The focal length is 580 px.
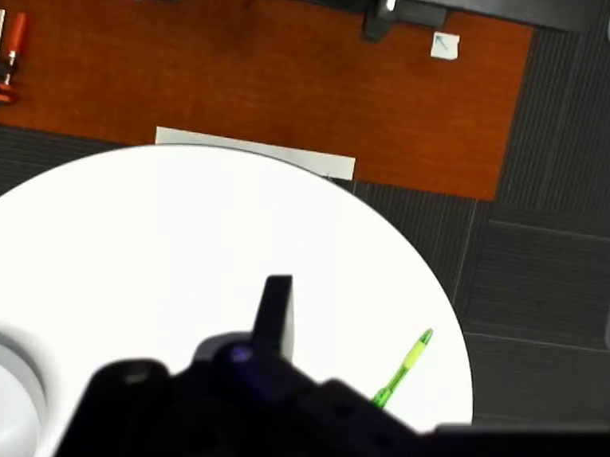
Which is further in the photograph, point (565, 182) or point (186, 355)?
point (565, 182)

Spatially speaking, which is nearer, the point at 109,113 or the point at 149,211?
the point at 149,211

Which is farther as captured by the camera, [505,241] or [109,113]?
[505,241]

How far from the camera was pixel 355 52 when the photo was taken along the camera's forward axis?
1297mm

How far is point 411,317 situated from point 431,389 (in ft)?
0.304

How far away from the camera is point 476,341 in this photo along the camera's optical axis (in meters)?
1.535

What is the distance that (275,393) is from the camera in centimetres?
9.9

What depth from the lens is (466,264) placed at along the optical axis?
1.477 meters

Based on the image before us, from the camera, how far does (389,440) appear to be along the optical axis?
0.084 m

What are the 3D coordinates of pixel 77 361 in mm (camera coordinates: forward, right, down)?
(605, -228, 134)

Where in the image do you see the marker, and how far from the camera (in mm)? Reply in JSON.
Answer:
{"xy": [407, 364], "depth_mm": 625}

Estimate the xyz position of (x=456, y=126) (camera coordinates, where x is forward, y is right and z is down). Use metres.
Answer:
(1.354, 0.356, -0.238)

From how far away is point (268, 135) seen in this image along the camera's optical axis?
1332 millimetres

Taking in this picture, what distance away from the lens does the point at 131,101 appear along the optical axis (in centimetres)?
129.7

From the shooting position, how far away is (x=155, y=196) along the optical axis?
1.872 feet

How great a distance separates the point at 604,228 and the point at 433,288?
1.085 metres

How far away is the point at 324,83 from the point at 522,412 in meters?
1.051

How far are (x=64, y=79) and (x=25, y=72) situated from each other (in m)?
0.078
